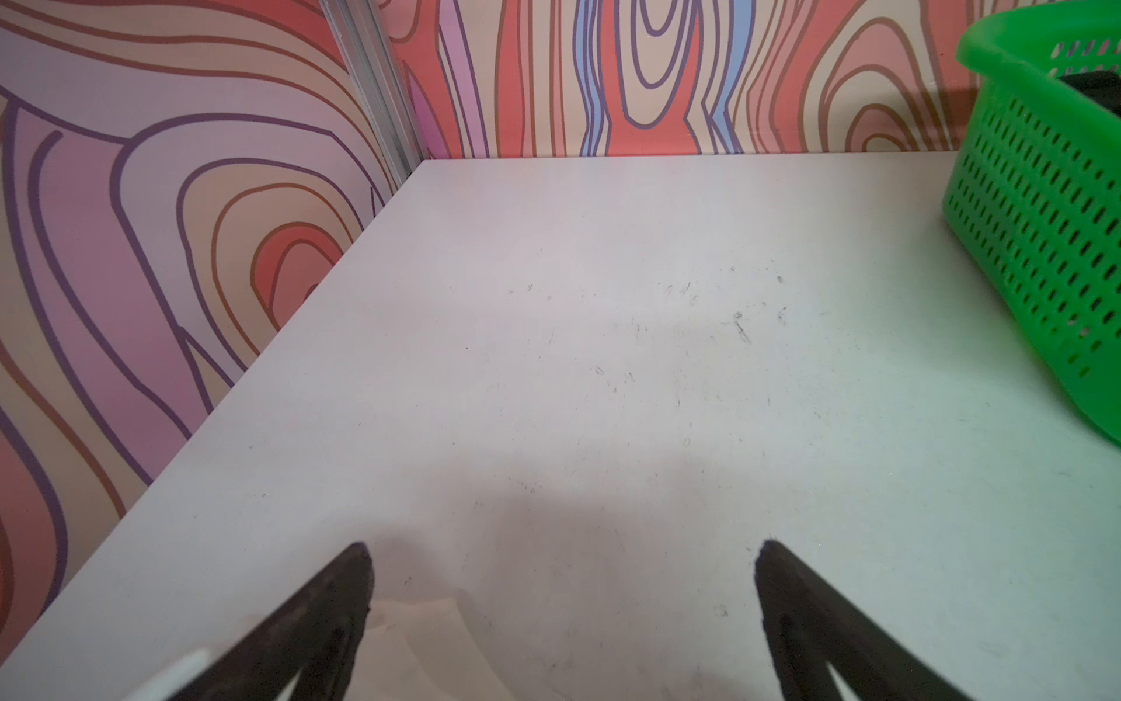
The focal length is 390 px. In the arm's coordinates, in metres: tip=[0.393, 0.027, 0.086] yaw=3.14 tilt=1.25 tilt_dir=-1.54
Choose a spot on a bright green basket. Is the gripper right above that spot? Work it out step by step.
Bright green basket: pixel (1025, 252)
Spot straight below the gripper: (577, 639)
Error right in the image ≈ 0.235 m
Error up in the image ≈ 0.137 m
Image right, in the arm's axes = (cos(yaw), sin(yaw)) = (cos(3.14), sin(3.14)) = (-1.000, 0.002)
Image up, in the arm's axes = (-sin(yaw), cos(yaw)) = (-0.002, -1.000)
Move = error right × image right + error up × image up = 0.235 × (-1.000, 0.002) + 0.137 × (-0.002, -1.000) = (-0.235, -0.137) m
Goal = tip + move = (0.393, 0.027) + (-0.235, -0.137) = (0.158, -0.110) m
Distance to move = √((-0.235)² + (-0.137)²) = 0.272 m
Lined up (within 0.02 m)? 0.272 ≥ 0.02, so no
